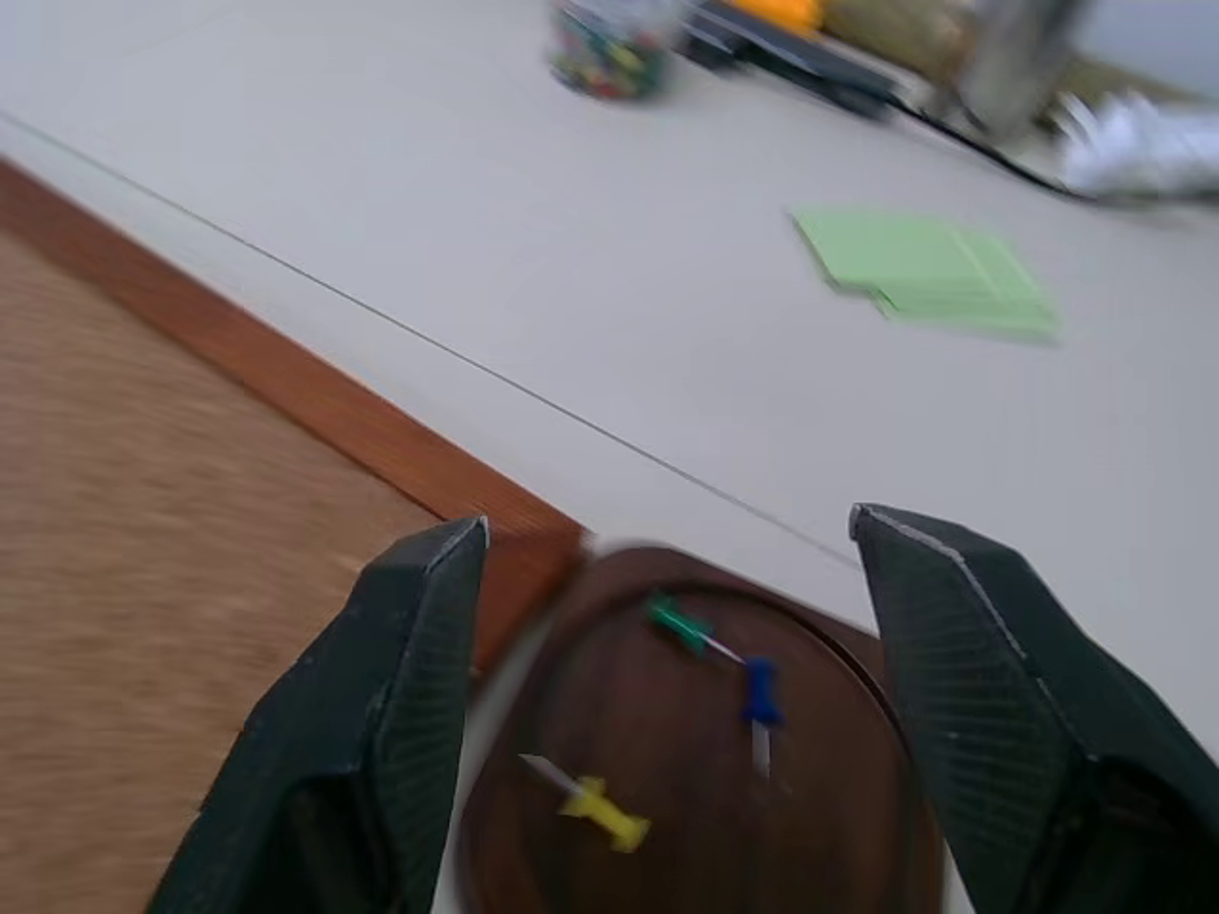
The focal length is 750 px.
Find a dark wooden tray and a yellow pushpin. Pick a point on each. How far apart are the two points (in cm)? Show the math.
Dark wooden tray: at (835, 836), depth: about 14.8 cm
Yellow pushpin: at (585, 794), depth: about 14.3 cm
Difference in the image plane: about 5.1 cm
Depth difference = 14.8 - 14.3 = 0.5 cm
Total distance = sqrt(difference in the image plane^2 + depth difference^2) = sqrt(5.1^2 + 0.5^2) = 5.1 cm
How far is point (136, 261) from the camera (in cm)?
20.1
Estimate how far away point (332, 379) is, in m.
0.189
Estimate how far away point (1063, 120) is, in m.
0.449
